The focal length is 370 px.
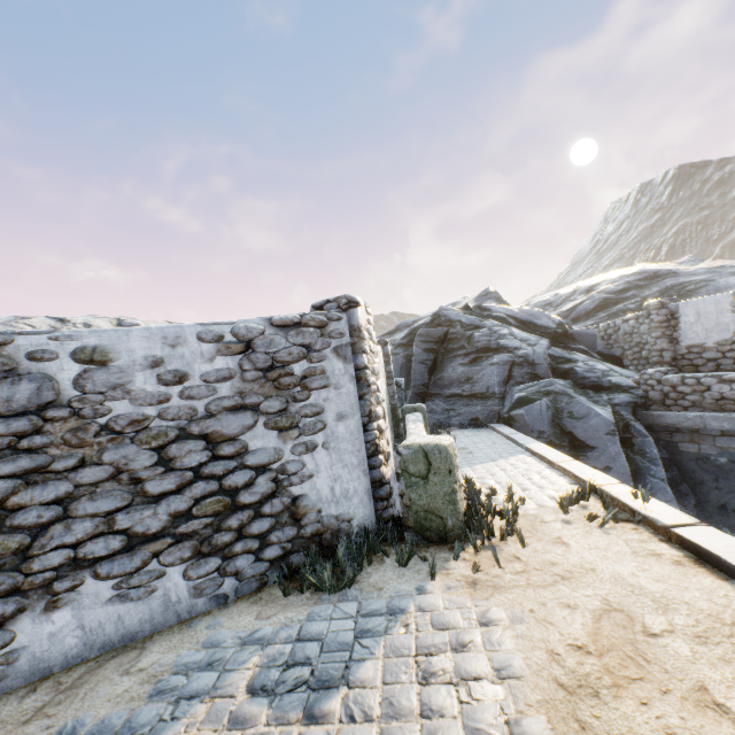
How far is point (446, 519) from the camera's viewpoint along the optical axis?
437 centimetres

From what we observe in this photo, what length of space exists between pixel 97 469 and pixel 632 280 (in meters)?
25.8

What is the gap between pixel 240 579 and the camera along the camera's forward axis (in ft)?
12.7

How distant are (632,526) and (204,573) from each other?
4651 mm

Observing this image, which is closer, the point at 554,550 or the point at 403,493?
the point at 554,550

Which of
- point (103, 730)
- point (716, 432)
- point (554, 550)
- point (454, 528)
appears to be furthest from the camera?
point (716, 432)

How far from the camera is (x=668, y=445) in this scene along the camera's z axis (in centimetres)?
1027

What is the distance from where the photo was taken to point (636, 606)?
9.42 feet

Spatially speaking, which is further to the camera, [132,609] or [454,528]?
[454,528]

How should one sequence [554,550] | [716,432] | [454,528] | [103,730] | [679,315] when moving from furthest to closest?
[679,315], [716,432], [454,528], [554,550], [103,730]

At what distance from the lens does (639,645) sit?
2.50 meters

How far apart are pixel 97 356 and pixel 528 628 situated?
4.39m

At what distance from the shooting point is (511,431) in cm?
1006

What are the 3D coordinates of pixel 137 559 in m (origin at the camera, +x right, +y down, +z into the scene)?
(-2.16, 1.81, 3.46)

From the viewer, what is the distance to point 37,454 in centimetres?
320

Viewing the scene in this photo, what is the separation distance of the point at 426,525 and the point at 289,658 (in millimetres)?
2099

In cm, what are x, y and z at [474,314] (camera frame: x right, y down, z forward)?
(442, -220, 1513)

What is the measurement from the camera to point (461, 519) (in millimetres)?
4441

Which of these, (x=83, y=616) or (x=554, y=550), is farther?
(x=554, y=550)

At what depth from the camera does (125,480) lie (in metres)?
3.48

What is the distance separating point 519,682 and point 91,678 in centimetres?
330

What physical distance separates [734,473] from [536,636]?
9830mm

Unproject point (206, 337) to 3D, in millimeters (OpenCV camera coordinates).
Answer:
(-1741, -328, 3965)
